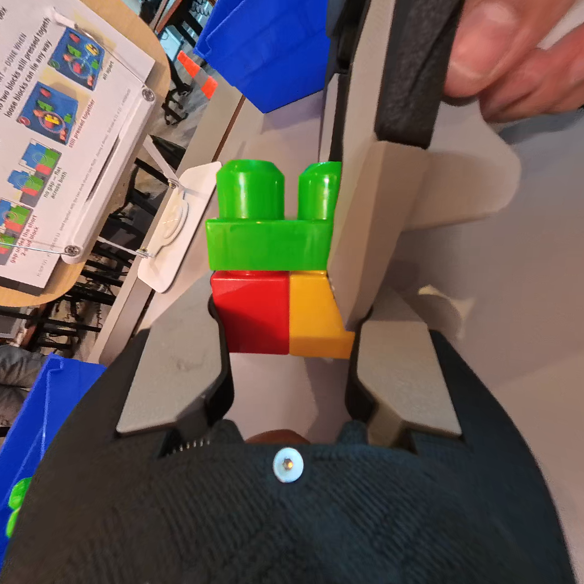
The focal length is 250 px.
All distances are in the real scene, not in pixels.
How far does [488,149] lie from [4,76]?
384 millimetres

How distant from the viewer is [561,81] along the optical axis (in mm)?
85

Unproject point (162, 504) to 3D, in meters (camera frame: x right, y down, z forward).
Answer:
(-0.023, 0.038, 0.045)

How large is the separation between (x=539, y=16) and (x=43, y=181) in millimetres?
366

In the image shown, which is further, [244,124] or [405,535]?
[244,124]

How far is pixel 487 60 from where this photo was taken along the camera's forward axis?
64mm

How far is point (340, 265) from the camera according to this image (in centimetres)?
8.7

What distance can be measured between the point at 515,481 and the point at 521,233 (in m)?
0.13

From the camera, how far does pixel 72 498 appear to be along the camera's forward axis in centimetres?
4.8

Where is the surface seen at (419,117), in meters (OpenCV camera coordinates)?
(0.031, -0.043, 0.060)

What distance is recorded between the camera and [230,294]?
3.94 inches

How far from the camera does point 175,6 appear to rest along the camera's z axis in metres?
1.99

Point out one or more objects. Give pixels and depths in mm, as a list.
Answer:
- green two-stud block (267, 245): 93 mm
- yellow block (315, 316): 103 mm
- stand (58, 123): 249 mm
- red block (251, 313): 103 mm

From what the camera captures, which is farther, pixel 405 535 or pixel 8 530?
pixel 8 530

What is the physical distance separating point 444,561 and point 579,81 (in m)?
0.14

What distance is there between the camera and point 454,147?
77 millimetres

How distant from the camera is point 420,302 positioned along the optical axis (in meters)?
0.15

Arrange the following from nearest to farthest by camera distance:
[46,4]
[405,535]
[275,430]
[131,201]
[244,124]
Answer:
[405,535] < [275,430] < [46,4] < [244,124] < [131,201]
